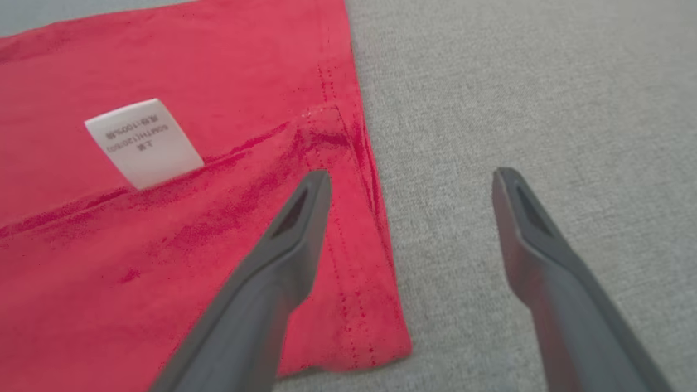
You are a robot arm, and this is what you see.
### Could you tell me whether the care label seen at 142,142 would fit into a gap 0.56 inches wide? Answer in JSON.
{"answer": false}

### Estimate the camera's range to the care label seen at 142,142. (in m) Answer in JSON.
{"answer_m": 0.141}

